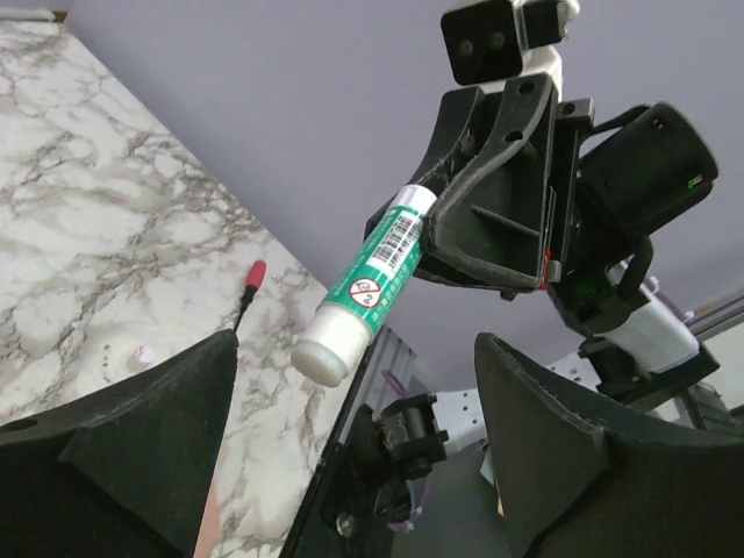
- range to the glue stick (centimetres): 13.1
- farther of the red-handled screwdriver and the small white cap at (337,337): red-handled screwdriver
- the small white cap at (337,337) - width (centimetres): 1.8
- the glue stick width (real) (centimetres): 1.8
